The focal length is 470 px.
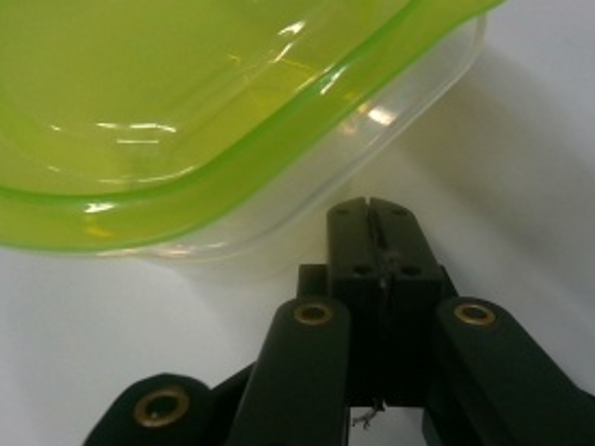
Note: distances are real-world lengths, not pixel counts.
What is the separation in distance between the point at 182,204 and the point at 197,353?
1.41 inches

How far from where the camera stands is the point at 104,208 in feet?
0.364

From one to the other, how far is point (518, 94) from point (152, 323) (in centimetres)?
11.5

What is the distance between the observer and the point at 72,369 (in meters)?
0.118

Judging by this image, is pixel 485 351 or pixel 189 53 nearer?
pixel 485 351

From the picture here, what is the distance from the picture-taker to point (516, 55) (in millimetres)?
132

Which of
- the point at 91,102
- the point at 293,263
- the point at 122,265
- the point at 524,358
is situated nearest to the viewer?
the point at 524,358

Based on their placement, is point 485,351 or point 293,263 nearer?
point 485,351

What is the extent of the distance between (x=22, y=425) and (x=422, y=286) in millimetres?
101

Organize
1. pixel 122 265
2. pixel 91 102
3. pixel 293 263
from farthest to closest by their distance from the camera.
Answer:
1. pixel 91 102
2. pixel 122 265
3. pixel 293 263

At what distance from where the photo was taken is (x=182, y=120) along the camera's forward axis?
129 millimetres

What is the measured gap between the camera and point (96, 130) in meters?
0.137

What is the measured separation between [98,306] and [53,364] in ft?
0.056

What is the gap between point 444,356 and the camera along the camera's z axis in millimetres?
67

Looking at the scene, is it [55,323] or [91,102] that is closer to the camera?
[55,323]

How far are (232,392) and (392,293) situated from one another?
2.9 centimetres

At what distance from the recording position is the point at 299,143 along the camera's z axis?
0.362 feet

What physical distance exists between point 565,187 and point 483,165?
0.020 metres

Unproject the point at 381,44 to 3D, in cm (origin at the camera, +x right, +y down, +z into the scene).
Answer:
(2.1, -4.5, 11.8)

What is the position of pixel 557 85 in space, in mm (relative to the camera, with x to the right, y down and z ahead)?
(71, -38, 125)

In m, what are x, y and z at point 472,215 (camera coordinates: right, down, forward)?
(0.043, -0.002, 0.114)

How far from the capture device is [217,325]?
0.115 m

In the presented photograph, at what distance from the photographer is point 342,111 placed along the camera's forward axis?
11.0 centimetres
